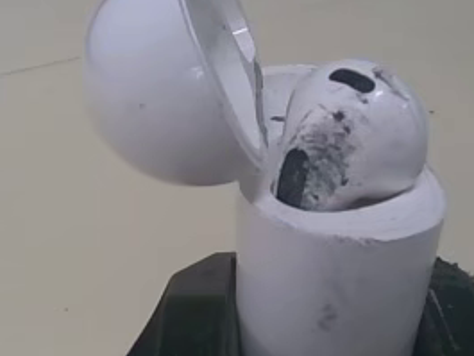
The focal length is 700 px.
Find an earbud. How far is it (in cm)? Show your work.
Position in the image: (355, 133)
Endpoints: (283, 135), (426, 135)
Size in pixels = 426 - 283 = 143 px
Actual size: about 1.4 cm
Depth = focal length * actual size / size in pixels = 700 * 1.4 / 143 = 6.9 cm
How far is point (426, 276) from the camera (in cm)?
7.1
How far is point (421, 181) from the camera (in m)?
0.07
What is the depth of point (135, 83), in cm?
6.6
